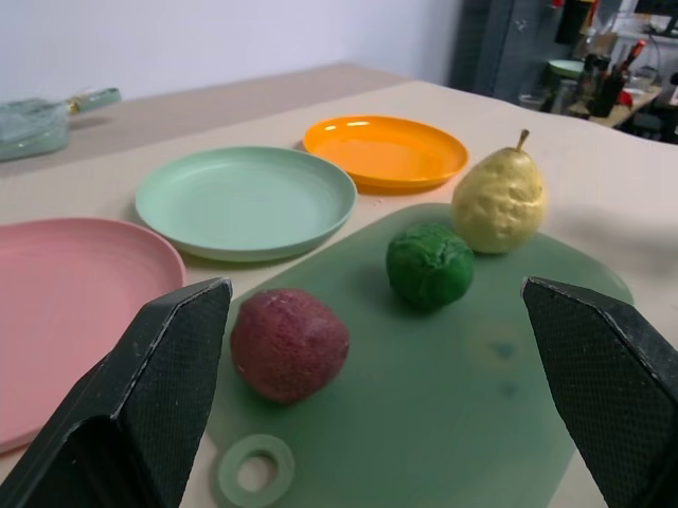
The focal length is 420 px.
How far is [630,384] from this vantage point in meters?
0.065

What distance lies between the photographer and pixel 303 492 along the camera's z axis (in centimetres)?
18.6

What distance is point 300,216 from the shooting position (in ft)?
1.247

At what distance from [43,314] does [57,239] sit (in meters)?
0.077

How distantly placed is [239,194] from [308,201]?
0.067 metres

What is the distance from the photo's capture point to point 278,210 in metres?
0.388

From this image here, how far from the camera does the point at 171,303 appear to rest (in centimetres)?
7.6

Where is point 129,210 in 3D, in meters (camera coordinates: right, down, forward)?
(-0.192, -0.042, 0.381)

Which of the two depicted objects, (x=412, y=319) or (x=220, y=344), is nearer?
(x=220, y=344)

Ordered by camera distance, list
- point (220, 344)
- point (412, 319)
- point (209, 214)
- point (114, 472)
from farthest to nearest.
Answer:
point (209, 214)
point (412, 319)
point (220, 344)
point (114, 472)

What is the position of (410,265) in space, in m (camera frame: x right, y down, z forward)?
(0.045, 0.006, 0.265)

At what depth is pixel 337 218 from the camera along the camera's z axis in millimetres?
370

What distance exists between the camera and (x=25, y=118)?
1.657 feet

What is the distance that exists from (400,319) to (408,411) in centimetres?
7.0

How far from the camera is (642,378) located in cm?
6.2

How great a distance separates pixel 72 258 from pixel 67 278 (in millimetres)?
22

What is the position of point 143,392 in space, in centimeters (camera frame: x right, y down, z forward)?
(-2.9, 2.0, 6.1)

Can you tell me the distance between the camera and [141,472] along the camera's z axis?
0.197 feet

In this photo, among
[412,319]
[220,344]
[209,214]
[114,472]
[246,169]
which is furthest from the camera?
[246,169]

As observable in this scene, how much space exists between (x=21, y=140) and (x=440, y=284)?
0.491 metres

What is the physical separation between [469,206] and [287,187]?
186mm

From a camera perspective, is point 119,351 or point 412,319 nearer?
point 119,351
